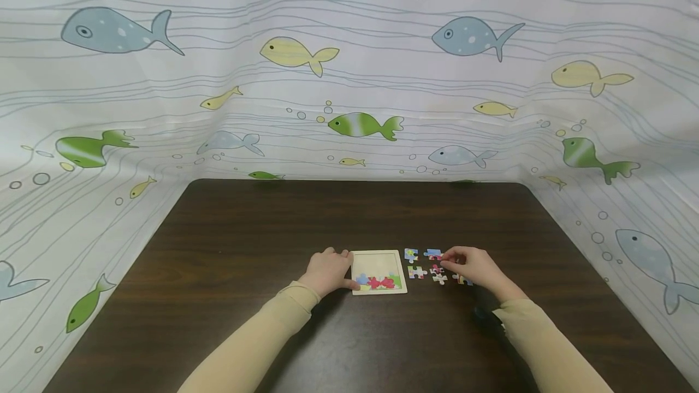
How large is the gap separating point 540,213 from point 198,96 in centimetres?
87.9

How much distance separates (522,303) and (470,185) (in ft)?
1.534

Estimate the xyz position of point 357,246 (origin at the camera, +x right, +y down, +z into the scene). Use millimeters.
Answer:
(7, 129, 583)

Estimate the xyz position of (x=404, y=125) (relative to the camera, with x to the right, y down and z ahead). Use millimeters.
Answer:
(118, -184, 593)

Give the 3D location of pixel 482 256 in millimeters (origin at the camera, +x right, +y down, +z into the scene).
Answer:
(240, 126, 474)

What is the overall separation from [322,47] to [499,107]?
0.394m

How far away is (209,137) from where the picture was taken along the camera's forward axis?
1.978ft

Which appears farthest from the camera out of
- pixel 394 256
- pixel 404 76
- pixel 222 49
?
pixel 394 256

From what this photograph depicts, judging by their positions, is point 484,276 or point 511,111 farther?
point 511,111

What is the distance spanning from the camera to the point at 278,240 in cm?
58.5

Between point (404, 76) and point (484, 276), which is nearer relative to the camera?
point (484, 276)

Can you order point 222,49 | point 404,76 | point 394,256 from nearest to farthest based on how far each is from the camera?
point 222,49 < point 404,76 < point 394,256

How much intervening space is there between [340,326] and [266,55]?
0.576 meters

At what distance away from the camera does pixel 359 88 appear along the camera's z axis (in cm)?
52.5

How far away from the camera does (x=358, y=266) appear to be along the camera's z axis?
1.804 ft

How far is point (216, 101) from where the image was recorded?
0.514 m

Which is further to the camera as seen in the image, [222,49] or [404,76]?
[404,76]

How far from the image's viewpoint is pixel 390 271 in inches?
21.31

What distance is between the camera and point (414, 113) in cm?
57.1

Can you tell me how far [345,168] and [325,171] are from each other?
5.7 cm

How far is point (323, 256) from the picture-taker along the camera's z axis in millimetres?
480

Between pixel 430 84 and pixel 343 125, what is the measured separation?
20.8 centimetres

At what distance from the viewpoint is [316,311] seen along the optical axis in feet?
1.581
